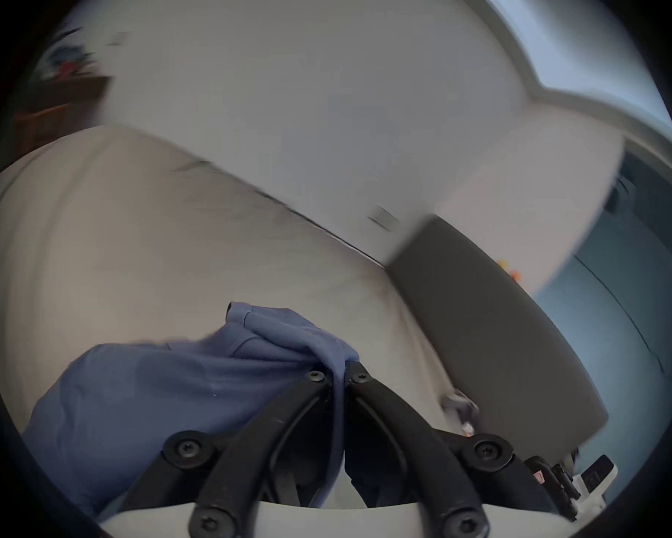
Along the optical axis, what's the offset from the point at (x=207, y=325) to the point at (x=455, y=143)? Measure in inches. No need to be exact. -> 25 inches
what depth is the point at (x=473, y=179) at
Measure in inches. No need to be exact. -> 43 inches
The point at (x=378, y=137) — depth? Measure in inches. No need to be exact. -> 37 inches
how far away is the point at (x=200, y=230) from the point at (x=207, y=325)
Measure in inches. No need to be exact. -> 13 inches
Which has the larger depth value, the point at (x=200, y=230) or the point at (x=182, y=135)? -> the point at (x=182, y=135)
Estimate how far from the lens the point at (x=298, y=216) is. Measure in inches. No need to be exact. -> 43 inches
